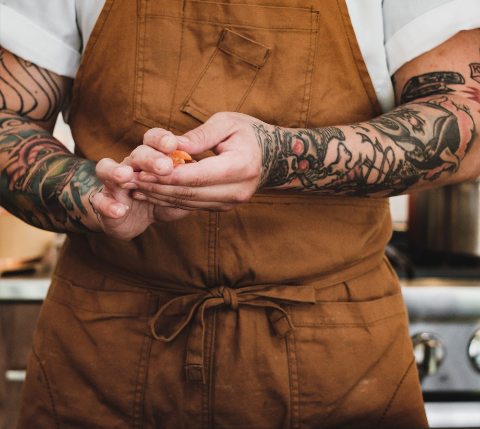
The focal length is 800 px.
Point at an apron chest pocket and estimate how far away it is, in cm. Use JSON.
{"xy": [235, 79], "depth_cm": 97.4}
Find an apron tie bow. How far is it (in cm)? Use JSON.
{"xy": [220, 298], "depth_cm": 97.0}
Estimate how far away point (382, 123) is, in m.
0.926
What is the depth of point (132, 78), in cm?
98.4
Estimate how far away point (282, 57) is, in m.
0.978
